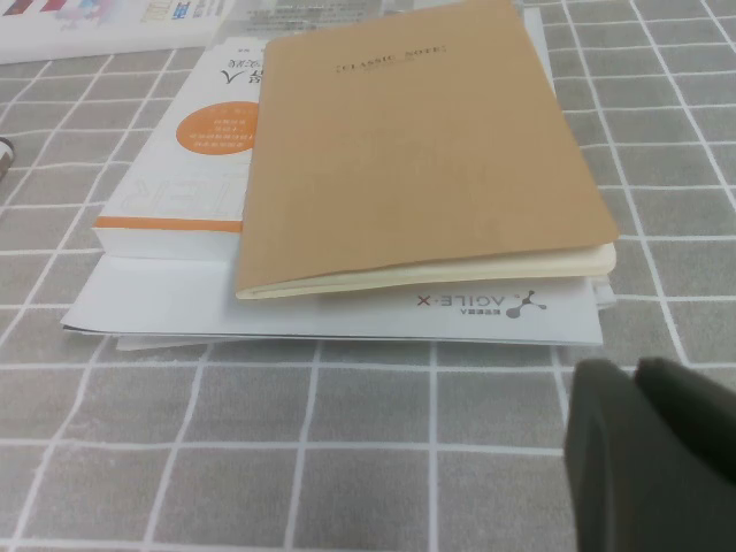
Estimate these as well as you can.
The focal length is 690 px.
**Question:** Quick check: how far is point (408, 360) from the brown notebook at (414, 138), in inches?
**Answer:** 3.9 inches

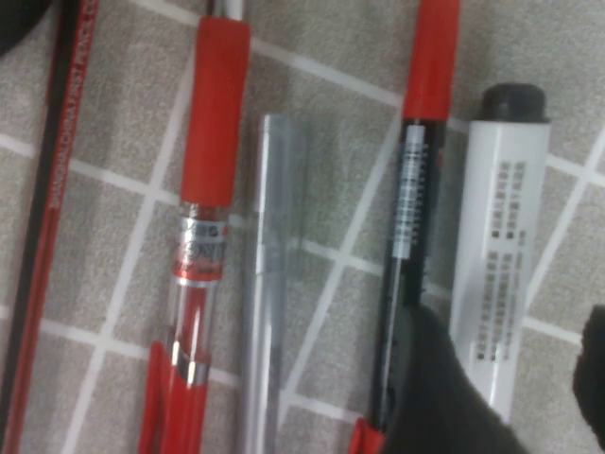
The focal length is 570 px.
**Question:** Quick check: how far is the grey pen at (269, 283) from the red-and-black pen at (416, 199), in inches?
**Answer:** 1.5 inches

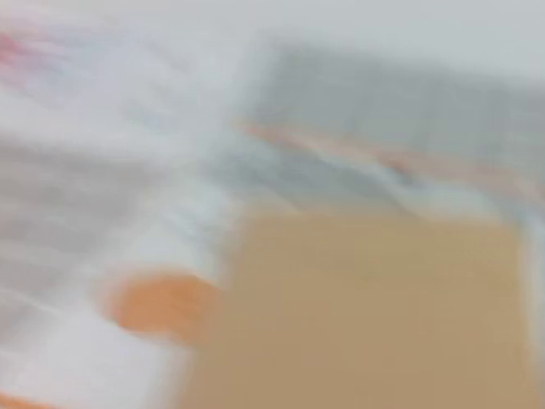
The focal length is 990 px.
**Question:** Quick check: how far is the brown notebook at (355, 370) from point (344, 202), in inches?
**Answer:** 8.0 inches

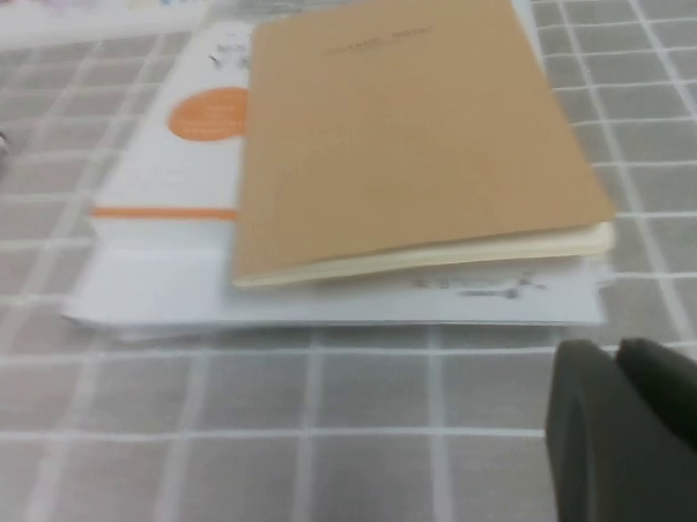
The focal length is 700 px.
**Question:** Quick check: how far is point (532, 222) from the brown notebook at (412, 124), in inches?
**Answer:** 3.1 inches

